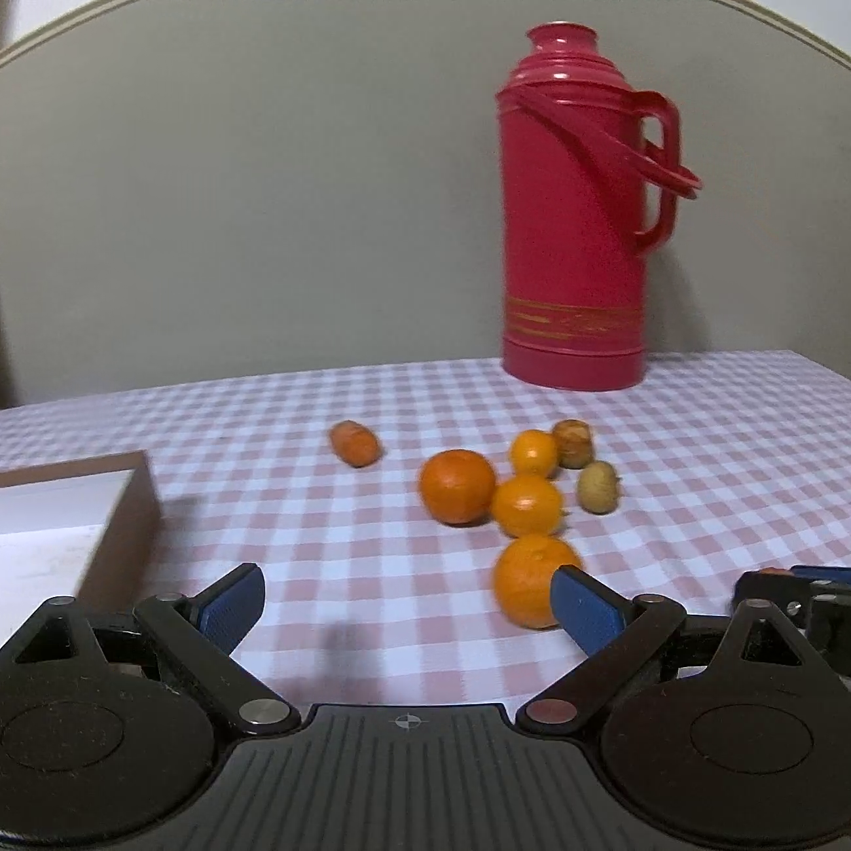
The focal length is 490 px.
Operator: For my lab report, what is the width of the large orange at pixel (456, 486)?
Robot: Around 40 mm.
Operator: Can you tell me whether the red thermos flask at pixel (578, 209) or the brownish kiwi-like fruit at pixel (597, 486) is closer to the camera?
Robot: The brownish kiwi-like fruit.
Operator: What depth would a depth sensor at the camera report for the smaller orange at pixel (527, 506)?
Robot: Around 229 mm.
